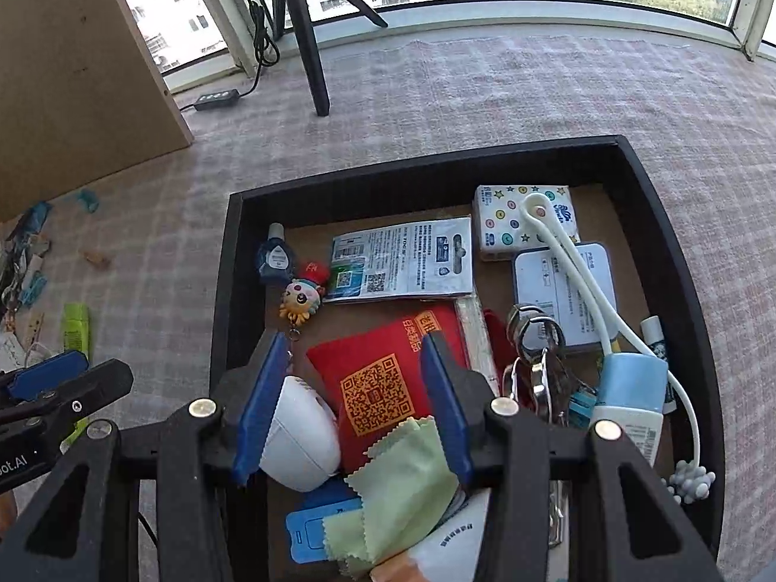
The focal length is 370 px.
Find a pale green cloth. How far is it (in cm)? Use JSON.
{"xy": [405, 486], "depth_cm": 15.5}
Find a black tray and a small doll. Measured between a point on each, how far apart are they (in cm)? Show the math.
Black tray: pixel (444, 179), depth ~ 25.7 cm
Small doll: pixel (303, 293), depth ~ 25.0 cm
Offset in the image plane ~ 13.0 cm
Depth offset = 25.7 - 25.0 = 0.7 cm
Straight-line distance = sqrt(offset in the image plane**2 + depth offset**2) = sqrt(13.0**2 + 0.7**2) = 13.0 cm
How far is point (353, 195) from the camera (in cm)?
27.2
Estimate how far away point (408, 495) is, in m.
0.151
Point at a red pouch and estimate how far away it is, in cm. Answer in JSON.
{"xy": [369, 373], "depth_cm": 19.1}
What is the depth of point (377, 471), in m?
0.170
